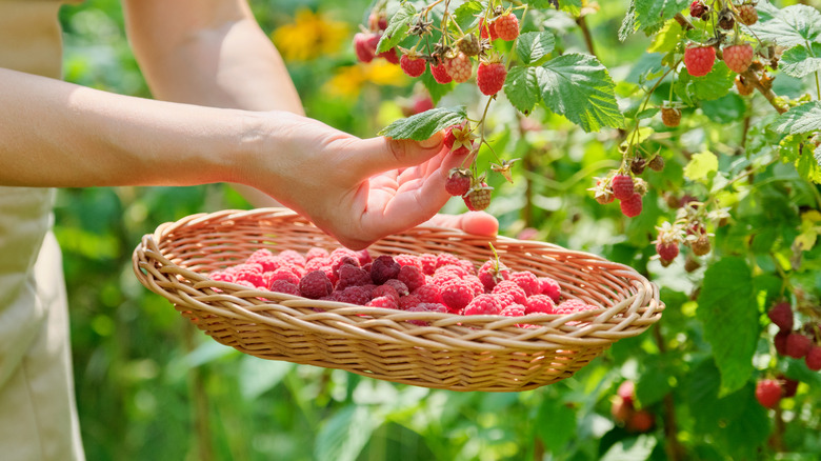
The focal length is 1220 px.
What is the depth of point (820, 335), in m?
0.813
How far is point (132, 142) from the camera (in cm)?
73.7
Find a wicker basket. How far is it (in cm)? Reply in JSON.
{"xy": [391, 331], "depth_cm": 69.4}
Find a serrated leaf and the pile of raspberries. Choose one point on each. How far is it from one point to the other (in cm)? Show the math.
Serrated leaf: pixel (729, 320), depth ≈ 83.8 cm
Pile of raspberries: pixel (402, 282), depth ≈ 81.0 cm
Gap in the image plane ≈ 22.7 cm
Depth gap = 83.8 − 81.0 = 2.8 cm
Total distance = √(gap in the image plane² + depth gap²) = √(22.7² + 2.8²) = 22.9 cm
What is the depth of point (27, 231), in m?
0.872
